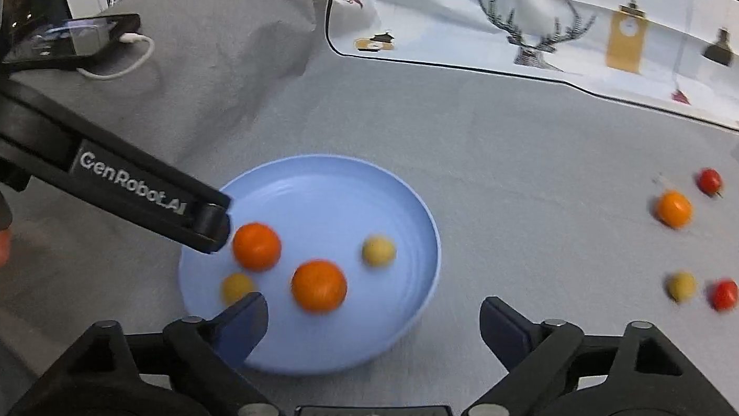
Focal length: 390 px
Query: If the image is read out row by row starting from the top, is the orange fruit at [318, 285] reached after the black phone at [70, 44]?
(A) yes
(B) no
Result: (A) yes
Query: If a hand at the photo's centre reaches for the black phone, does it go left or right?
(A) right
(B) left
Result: (B) left
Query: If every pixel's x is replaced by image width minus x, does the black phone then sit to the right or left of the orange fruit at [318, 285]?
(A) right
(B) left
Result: (A) right
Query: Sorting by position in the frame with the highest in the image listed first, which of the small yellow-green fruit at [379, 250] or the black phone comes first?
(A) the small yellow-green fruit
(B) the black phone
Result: (B) the black phone
